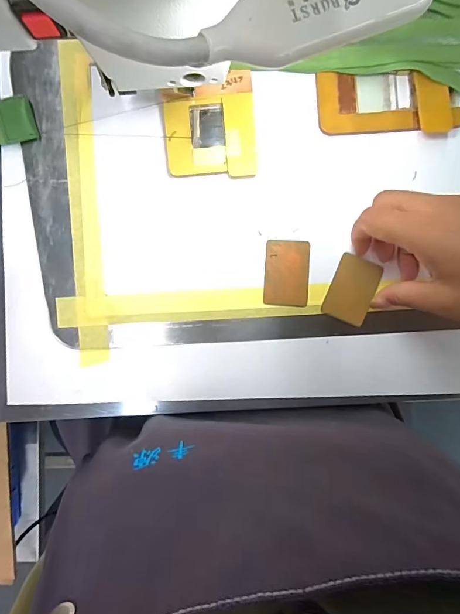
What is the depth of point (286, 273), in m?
0.295
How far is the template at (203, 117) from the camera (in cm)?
28.9
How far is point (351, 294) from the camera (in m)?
0.293
